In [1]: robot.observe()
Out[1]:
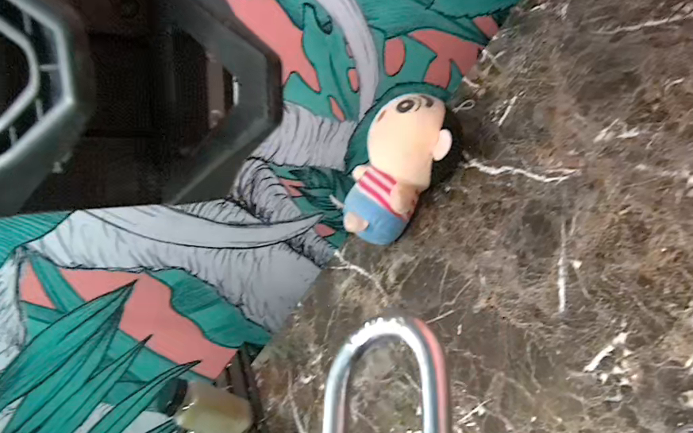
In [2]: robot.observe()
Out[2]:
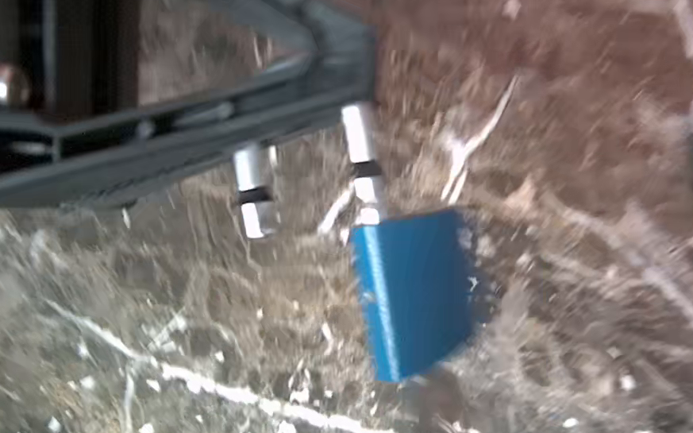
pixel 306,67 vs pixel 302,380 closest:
Pixel 306,67.
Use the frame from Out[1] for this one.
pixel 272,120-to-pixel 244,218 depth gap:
25 inches.
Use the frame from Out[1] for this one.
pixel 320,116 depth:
29 inches.
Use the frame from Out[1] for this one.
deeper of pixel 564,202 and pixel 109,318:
Pixel 109,318.
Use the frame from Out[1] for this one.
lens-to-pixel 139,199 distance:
7 inches.
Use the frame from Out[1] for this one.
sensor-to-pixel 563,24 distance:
24 inches.
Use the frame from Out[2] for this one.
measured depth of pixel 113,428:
13 inches.
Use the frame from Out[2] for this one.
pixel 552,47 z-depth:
11 inches.
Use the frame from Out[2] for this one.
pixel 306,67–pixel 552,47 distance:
8 inches.
